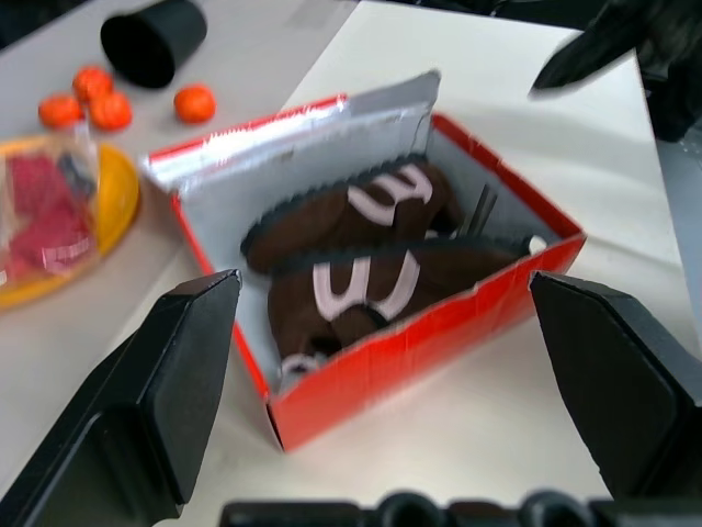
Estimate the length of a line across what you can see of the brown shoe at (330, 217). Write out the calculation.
Real size ≈ 15.4 cm
Opposite edges: (246, 237), (451, 190)
Apparent size = √((451 − 246)² + (237 − 190)²) = 210 px
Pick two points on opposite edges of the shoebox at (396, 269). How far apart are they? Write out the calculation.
Real size ≈ 20.8 cm
Opposite edges: (314, 104), (444, 363)
Apparent size = √((444 − 314)² + (363 − 104)²) = 290 px
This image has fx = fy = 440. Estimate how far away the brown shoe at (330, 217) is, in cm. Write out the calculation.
Depth = focal length × real size ÷ apparent size = 440 × 15.4 ÷ 210 = 32.3 cm
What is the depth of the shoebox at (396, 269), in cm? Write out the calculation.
Depth = focal length × real size ÷ apparent size = 440 × 20.8 ÷ 290 = 31.6 cm
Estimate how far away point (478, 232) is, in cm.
31.7
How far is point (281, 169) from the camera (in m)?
0.306
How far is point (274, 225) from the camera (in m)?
0.300
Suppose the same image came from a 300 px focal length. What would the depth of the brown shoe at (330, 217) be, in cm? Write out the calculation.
Depth = focal length × real size ÷ apparent size = 300 × 15.4 ÷ 210 = 22.0 cm
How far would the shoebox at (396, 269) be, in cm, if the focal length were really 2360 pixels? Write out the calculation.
Depth = focal length × real size ÷ apparent size = 2360 × 20.8 ÷ 290 = 169.3 cm
